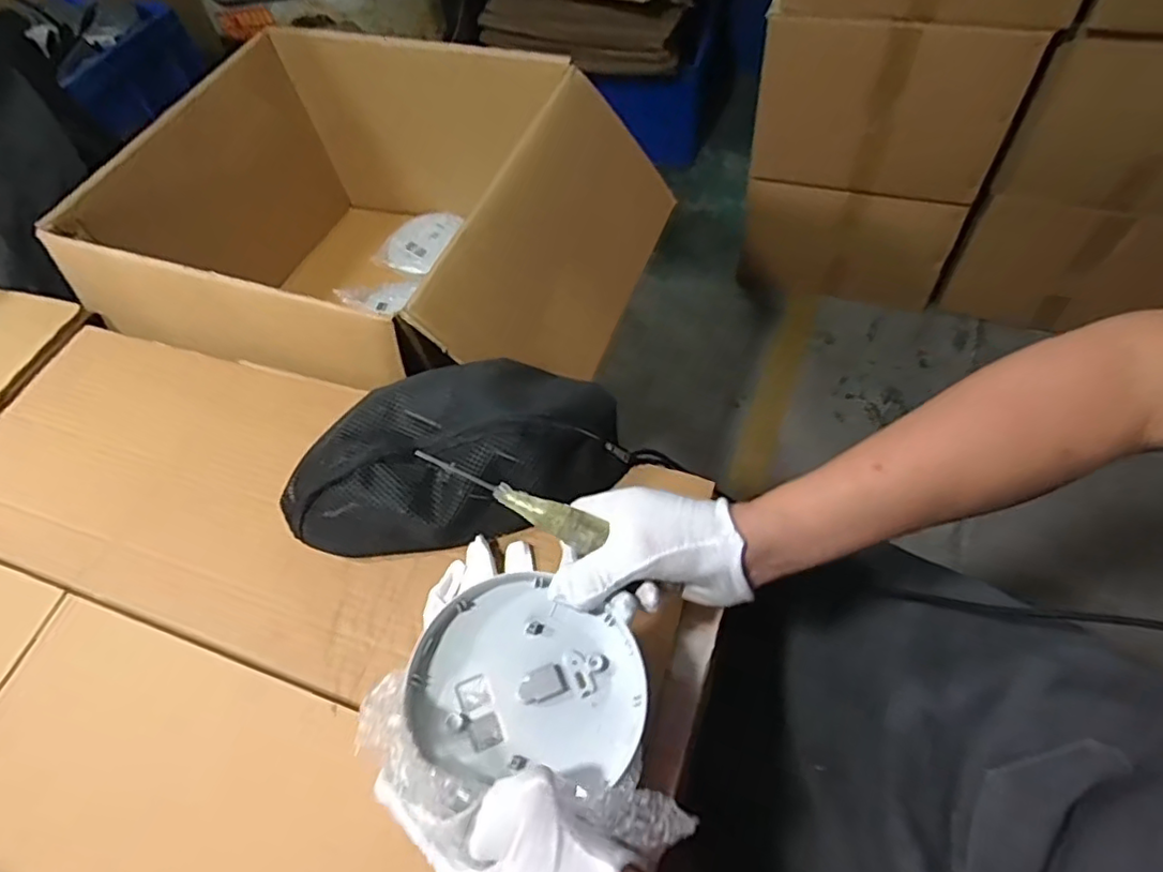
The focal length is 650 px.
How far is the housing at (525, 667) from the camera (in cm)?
38.6
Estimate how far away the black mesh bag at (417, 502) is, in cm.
52.9
